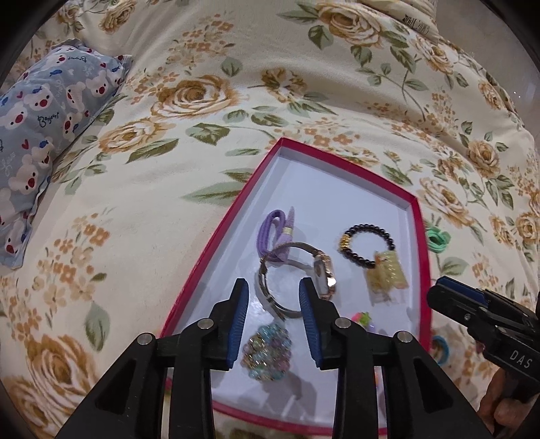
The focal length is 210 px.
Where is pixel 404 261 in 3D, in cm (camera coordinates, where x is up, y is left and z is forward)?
(-3.6, -15.4, 20.9)

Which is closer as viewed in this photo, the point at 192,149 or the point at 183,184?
the point at 183,184

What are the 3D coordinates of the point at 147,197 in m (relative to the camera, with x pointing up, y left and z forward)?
(0.042, 0.156, 0.223)

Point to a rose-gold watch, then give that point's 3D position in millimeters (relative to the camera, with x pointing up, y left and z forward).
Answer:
[322,274], at (-34, -40, 161)

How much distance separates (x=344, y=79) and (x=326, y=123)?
129 mm

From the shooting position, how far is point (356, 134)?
35.2cm

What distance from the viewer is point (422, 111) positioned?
36.9 centimetres

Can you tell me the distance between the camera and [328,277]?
0.156 meters

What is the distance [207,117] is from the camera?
33.4 cm

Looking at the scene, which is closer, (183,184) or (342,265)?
(342,265)

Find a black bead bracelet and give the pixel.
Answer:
[368, 235]

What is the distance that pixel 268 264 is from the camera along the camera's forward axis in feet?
0.595

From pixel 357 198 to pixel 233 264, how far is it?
0.177 m

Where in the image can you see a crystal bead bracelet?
[268,351]

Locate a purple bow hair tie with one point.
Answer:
[275,230]

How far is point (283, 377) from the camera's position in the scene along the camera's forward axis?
0.129 m

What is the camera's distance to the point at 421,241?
0.206m

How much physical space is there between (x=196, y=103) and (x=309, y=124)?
0.234 m

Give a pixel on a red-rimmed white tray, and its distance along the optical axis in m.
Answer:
(420, 243), 0.206 m

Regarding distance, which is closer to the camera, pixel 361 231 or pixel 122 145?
pixel 361 231

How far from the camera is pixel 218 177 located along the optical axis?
0.240 m

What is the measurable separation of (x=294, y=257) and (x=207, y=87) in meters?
0.390
